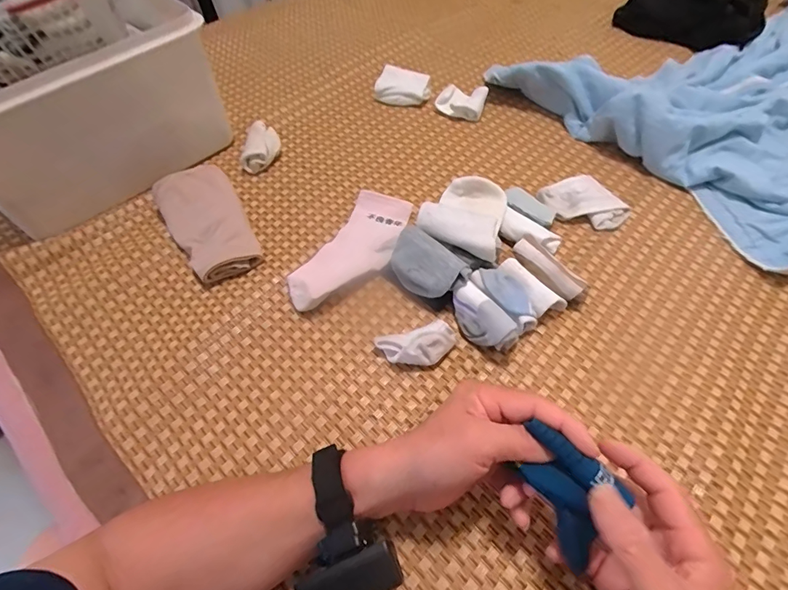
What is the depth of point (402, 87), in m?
0.732
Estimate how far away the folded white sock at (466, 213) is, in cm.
53.3
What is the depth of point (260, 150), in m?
0.640
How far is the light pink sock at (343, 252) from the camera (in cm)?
53.8
